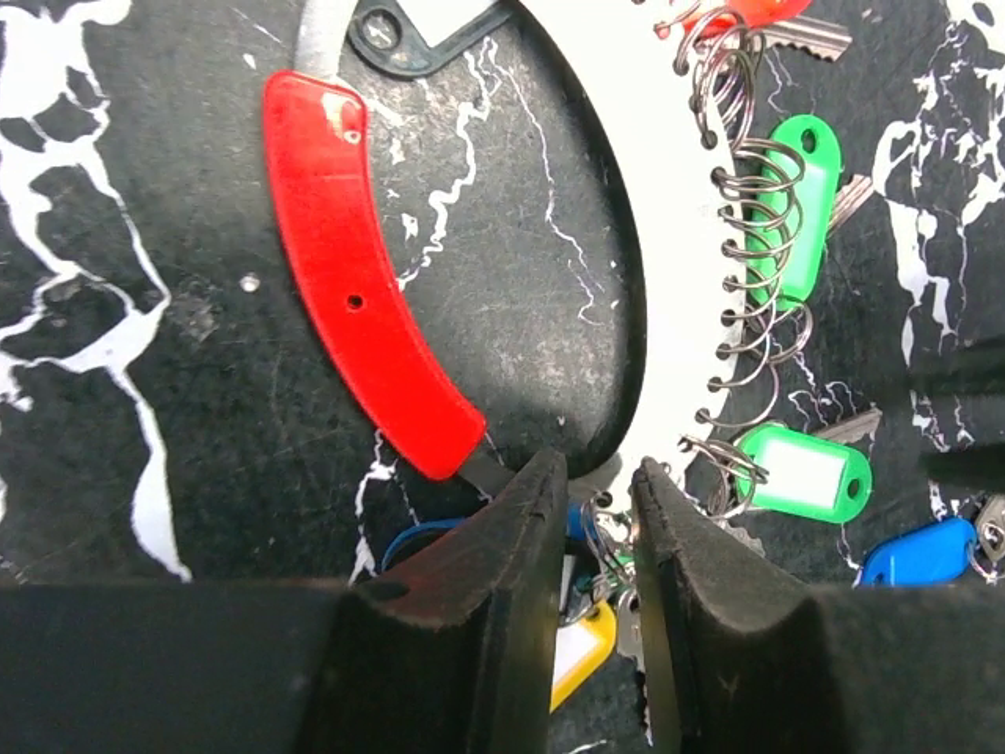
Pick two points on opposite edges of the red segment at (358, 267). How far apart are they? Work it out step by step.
Physical size ≈ 8.1 cm
Endpoints: (283, 70), (439, 480)
Apparent size = sqrt((439 - 283)^2 + (480 - 70)^2) = 439 px
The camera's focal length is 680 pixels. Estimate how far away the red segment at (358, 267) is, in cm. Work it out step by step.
Distance = focal length * physical size / apparent size = 680 * 8.1 / 439 = 12.5 cm
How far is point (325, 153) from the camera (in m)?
0.12
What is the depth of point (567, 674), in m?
0.16
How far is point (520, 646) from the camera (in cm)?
8.8
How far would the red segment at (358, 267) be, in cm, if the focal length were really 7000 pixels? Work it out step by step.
Distance = focal length * physical size / apparent size = 7000 * 8.1 / 439 = 129.2 cm
